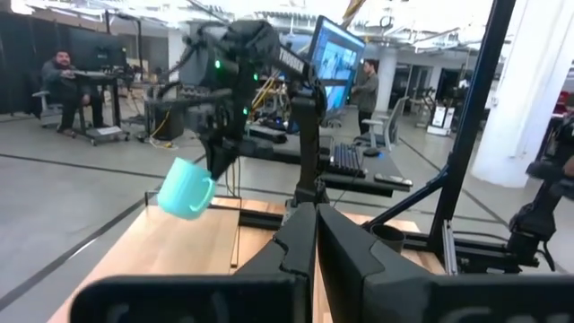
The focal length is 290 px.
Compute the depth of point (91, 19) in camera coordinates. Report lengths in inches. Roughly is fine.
About 171in.
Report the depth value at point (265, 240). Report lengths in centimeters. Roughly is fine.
About 79cm.
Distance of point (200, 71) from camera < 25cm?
No.
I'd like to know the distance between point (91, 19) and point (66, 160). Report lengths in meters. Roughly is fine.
About 2.51m.
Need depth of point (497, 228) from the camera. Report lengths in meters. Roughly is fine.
About 2.68m.
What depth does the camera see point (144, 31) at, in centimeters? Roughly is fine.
About 452cm.
